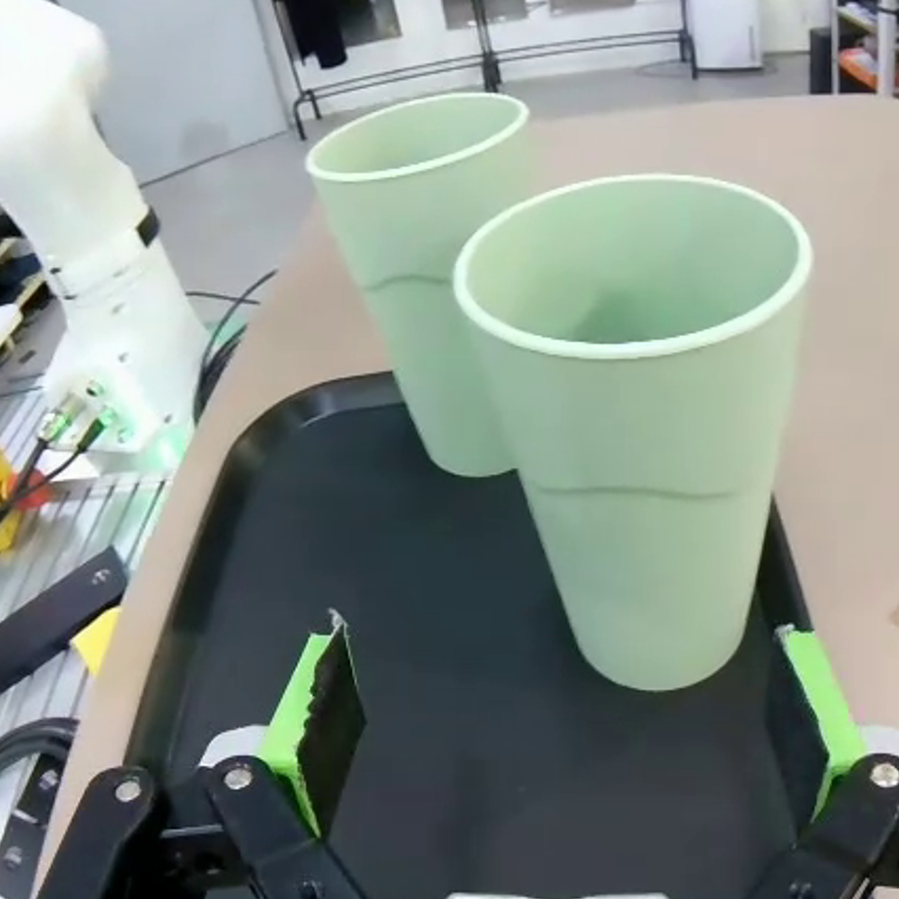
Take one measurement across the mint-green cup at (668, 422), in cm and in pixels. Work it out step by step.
True size ≈ 7.3 cm
Opposite edges: (520, 474), (795, 378)
Size in pixels = √((795 - 520)² + (474 - 378)²) = 291 px
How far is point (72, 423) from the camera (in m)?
0.613
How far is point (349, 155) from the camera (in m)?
0.295
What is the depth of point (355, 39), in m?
3.404
